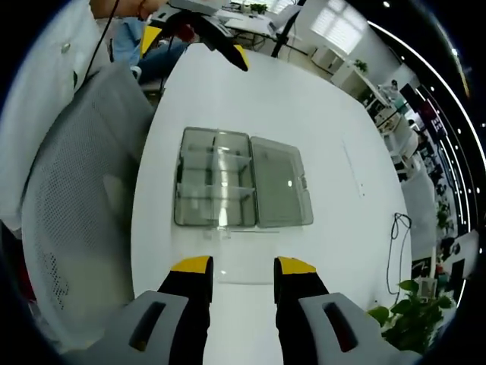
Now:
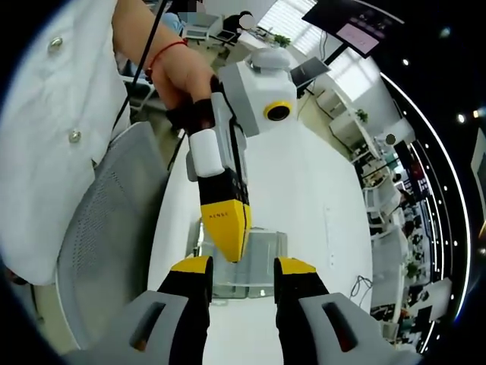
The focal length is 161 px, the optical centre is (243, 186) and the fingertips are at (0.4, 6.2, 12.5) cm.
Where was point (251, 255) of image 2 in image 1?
[256, 172]
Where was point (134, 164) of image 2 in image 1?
[115, 99]
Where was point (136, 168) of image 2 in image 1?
[115, 101]
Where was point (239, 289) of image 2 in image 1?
[247, 214]
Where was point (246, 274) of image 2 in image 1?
[254, 196]
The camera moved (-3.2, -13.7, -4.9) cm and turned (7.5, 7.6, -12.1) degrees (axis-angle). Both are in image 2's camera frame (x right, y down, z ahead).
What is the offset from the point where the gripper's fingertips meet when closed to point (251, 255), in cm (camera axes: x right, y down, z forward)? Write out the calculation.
In image 1: (256, 172)
Lens distortion: too large to triangulate
Estimated depth ≈ 32.8 cm
Right of the camera ≈ 1.8 cm
Down from the camera ≈ 15.2 cm
Offset = (right, down, depth) - fingertips = (1.8, 15.2, 32.8) - (0.4, 6.2, 12.5) = (1.4, 9.0, 20.3) cm
Would closing now pinch that exact spot? no
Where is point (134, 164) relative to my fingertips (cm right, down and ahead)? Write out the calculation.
In image 1: (115, 99)
Lens distortion: too large to triangulate
Estimated depth ≈ 21.9 cm
Right of the camera ≈ -17.8 cm
Down from the camera ≈ -3.5 cm
Offset = (right, down, depth) - fingertips = (-17.8, -3.5, 21.9) - (0.4, 6.2, 12.5) = (-18.2, -9.7, 9.4) cm
Would closing now pinch that exact spot? no
